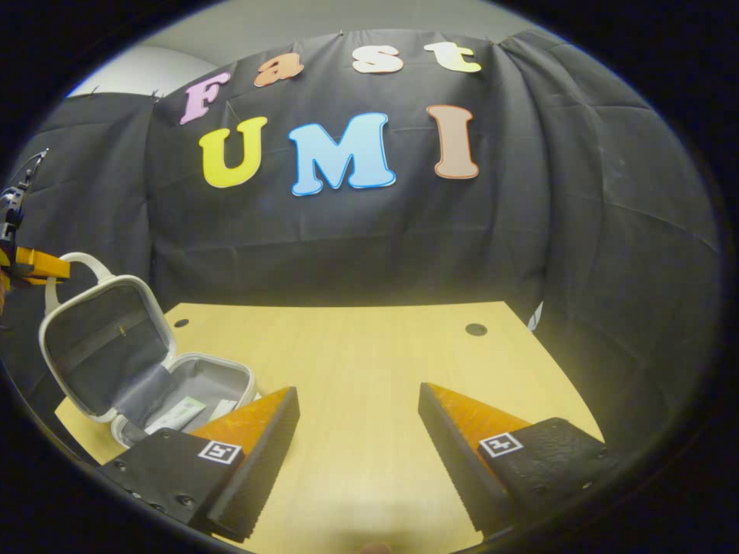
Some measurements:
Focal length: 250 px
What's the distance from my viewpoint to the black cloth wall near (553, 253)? The depth of the black cloth wall near (553, 253) is 700mm.
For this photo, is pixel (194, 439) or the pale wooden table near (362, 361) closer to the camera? Comparing pixel (194, 439) and the pale wooden table near (362, 361), the smaller distance from the camera belongs to pixel (194, 439).
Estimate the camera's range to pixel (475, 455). Pixel (475, 455) lies at roughly 64mm from the camera.
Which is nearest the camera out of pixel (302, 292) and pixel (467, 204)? The nearer to the camera, of pixel (302, 292) and pixel (467, 204), is pixel (467, 204).
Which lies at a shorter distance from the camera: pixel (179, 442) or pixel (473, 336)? Of pixel (473, 336) and pixel (179, 442), the one nearer the lens is pixel (179, 442).
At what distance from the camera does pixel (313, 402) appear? Looking through the camera, pixel (313, 402) is about 369mm away.
